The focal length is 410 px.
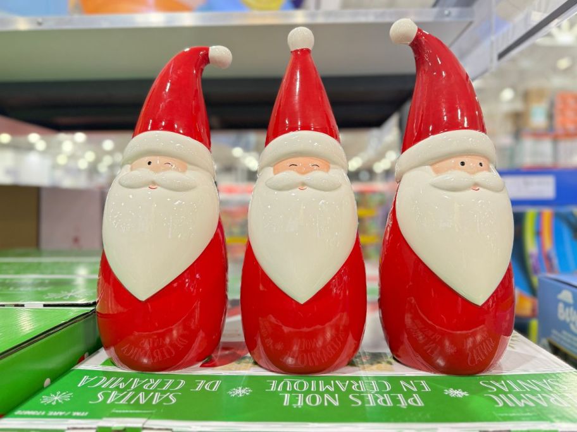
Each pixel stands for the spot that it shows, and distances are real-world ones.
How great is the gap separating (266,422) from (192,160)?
1.15 feet

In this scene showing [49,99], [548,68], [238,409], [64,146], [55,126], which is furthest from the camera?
[64,146]

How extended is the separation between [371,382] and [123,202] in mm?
395

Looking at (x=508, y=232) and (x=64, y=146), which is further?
(x=64, y=146)

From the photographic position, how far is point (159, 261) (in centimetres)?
53

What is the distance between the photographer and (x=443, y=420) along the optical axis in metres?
0.41

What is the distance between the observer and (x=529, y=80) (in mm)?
3342

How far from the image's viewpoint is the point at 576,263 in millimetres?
1111

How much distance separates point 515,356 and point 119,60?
0.92 metres

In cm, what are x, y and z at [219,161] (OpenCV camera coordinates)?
(-99, -78, 588)

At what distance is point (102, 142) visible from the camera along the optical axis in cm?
227

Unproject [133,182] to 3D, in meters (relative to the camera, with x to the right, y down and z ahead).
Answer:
(-0.21, -0.05, 0.55)

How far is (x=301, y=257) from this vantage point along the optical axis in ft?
1.69

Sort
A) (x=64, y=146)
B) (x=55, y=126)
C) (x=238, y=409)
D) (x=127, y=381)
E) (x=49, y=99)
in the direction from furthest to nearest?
1. (x=64, y=146)
2. (x=55, y=126)
3. (x=49, y=99)
4. (x=127, y=381)
5. (x=238, y=409)

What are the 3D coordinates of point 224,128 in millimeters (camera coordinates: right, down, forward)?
(-222, -303, 1419)

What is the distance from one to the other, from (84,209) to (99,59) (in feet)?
3.19

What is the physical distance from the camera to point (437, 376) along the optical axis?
52 cm

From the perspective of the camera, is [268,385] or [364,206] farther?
[364,206]

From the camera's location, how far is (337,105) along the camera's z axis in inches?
48.4

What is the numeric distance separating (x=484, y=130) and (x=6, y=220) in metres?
1.61

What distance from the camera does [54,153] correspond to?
5750mm

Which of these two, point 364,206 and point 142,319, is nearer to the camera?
point 142,319

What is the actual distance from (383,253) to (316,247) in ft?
0.45
